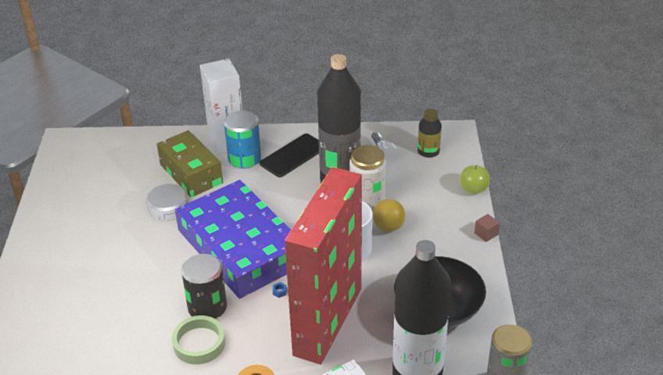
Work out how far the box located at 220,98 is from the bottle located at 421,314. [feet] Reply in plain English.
Approximately 2.5 feet.
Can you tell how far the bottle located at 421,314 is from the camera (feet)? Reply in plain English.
Roughly 5.0 feet from the viewpoint.
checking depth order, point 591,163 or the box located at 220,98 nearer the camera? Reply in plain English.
The box located at 220,98.
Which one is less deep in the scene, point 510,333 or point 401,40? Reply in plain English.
Looks like point 510,333.
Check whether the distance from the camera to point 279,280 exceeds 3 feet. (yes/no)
yes
